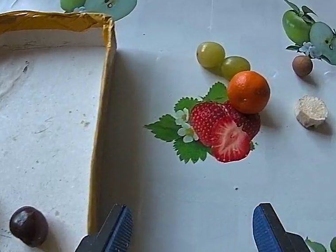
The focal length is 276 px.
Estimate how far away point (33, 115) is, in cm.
20.4
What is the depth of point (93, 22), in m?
0.216
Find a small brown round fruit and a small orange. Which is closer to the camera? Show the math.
Small brown round fruit: pixel (301, 66), depth ≈ 25.0 cm
Small orange: pixel (248, 92), depth ≈ 21.0 cm
Depths: 21.0 < 25.0
Closer: small orange
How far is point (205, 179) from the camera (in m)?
0.206
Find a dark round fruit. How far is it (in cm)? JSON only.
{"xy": [29, 225], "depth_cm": 15.0}
